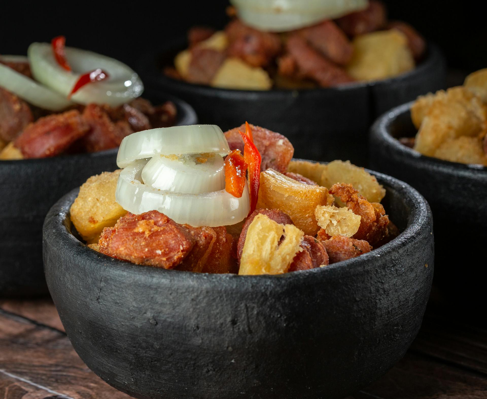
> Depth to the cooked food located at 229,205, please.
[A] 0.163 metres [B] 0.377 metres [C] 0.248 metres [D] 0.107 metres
B
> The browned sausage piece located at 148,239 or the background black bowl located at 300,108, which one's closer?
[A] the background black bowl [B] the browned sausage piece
B
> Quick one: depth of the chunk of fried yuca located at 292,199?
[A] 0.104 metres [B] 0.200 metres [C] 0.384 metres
C
